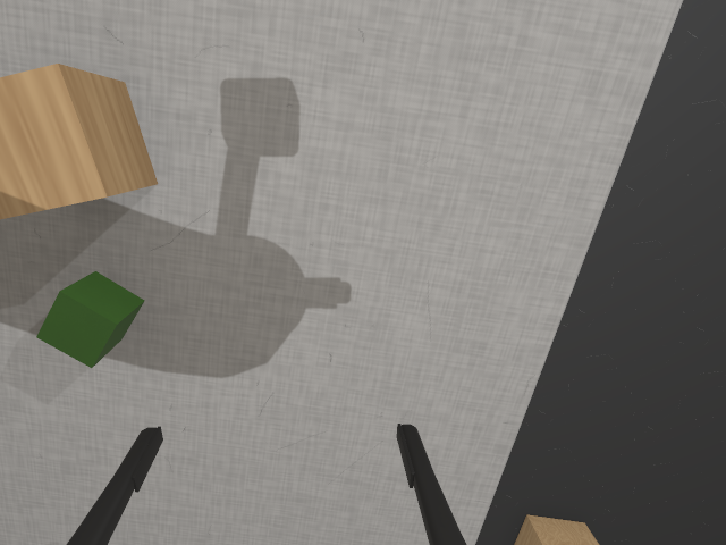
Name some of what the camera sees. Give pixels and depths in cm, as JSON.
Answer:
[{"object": "block", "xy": [49, 139], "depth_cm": 13.5}, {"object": "cube", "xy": [90, 318], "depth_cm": 17.8}]

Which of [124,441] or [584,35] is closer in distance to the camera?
[584,35]

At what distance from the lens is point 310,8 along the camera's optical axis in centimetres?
17.3

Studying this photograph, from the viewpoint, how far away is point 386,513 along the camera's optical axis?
0.271 metres

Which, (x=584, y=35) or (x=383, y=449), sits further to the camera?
(x=383, y=449)

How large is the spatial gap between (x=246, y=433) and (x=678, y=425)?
1228 mm

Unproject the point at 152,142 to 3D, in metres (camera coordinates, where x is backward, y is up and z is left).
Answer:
(-0.183, 0.064, 0.105)

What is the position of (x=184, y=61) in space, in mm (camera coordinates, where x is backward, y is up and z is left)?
(-174, 98, 84)

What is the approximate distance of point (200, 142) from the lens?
7.30 inches

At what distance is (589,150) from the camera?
0.204m

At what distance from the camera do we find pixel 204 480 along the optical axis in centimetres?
25.2

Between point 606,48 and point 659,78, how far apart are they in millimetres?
805

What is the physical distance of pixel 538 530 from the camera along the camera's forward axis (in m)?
1.103

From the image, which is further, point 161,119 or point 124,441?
point 124,441

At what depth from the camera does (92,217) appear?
0.192 metres

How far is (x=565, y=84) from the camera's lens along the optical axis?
193mm

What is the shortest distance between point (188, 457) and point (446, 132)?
24.8 cm

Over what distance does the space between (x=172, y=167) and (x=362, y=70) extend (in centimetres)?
10.3
